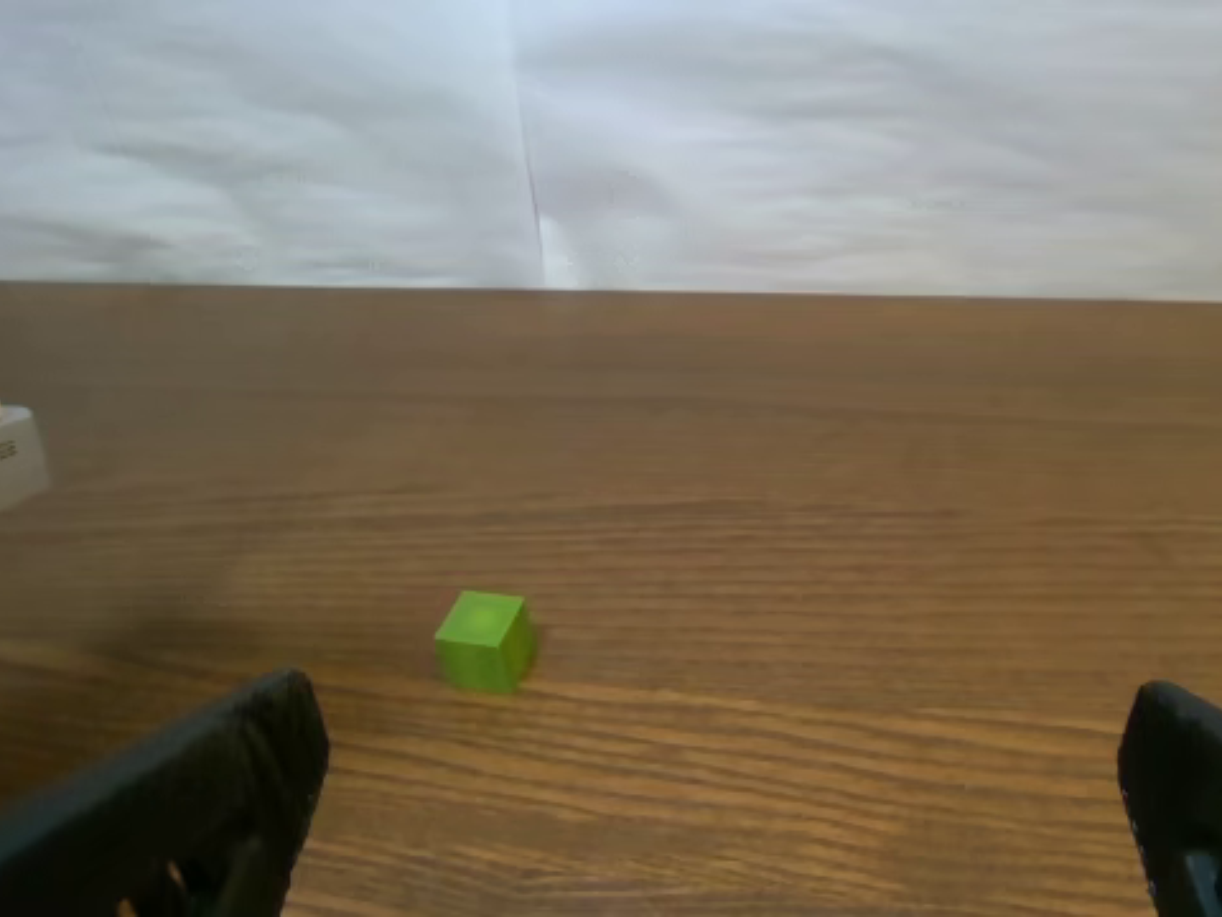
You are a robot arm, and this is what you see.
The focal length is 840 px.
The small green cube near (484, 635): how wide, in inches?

1.4in.

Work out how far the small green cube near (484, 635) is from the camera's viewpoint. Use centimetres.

31.5cm.

